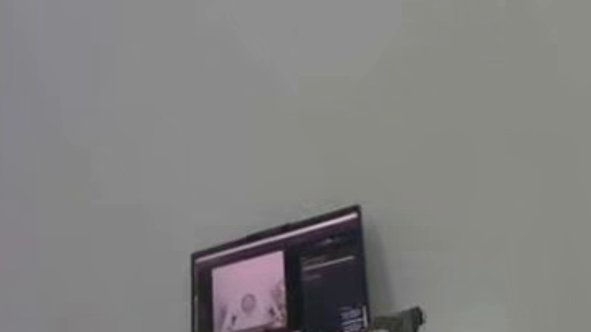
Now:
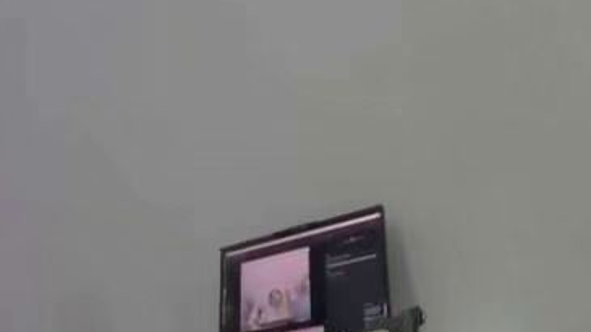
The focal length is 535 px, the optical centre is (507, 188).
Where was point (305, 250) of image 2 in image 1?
[279, 253]
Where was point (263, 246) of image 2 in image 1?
[235, 251]
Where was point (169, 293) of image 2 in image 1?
[137, 302]
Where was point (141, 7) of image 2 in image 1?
[100, 4]
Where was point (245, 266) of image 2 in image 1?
[217, 271]
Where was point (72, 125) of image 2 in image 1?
[27, 129]
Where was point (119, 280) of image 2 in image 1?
[83, 290]
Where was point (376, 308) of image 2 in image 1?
[355, 311]
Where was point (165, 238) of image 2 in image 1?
[132, 245]
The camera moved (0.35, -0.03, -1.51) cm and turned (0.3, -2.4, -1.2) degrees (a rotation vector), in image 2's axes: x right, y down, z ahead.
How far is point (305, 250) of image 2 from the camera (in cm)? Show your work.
Match in image 1: (279, 253)
Lens distortion: small
Without the rotation = (279, 253) rotated by (-0.3, 2.4, 1.2) degrees = (304, 250)
Disparity in x = 304 - 305 = -1 px, too small to triangulate
Estimated depth ~ 93.1 cm
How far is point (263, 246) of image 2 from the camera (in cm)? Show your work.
Match in image 1: (235, 251)
Lens distortion: small
Without the rotation = (235, 251) rotated by (-0.3, 2.4, 1.2) degrees = (261, 247)
Disparity in x = 261 - 263 = -2 px, too small to triangulate
Estimated depth ~ 97.5 cm
